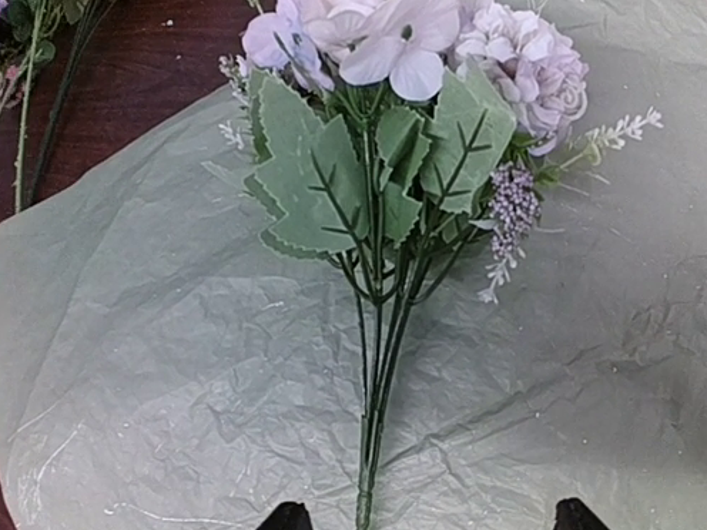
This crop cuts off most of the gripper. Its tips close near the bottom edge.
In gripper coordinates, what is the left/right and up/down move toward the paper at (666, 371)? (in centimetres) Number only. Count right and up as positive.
(10.9, -3.6)
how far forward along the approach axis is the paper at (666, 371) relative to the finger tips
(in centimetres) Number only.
10.0
